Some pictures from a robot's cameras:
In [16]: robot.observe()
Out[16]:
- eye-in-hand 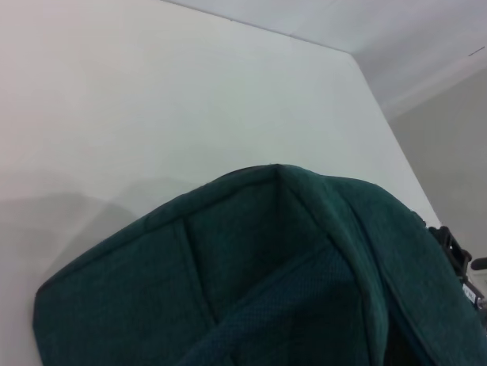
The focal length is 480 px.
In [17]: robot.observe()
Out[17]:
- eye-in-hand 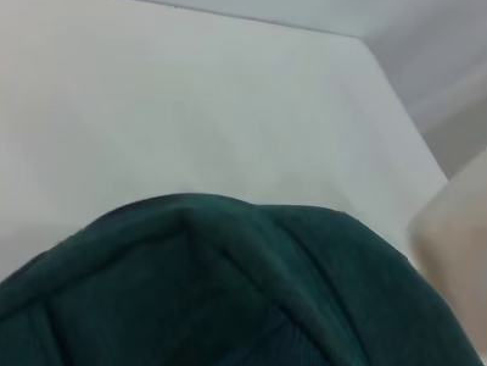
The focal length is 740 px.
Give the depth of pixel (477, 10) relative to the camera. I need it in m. 1.010 metres
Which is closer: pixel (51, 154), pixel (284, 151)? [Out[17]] Pixel (51, 154)
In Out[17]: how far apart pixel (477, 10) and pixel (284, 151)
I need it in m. 0.524 metres
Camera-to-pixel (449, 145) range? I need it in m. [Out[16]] 1.618 metres
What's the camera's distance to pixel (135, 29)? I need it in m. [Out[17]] 0.530 metres
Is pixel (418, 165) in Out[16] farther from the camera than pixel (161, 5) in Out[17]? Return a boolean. True
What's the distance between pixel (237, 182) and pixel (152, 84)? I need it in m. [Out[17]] 0.092 metres
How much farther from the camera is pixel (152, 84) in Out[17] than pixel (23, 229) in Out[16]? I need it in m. 0.235 metres
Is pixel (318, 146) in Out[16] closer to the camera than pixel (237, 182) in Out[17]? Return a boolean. False
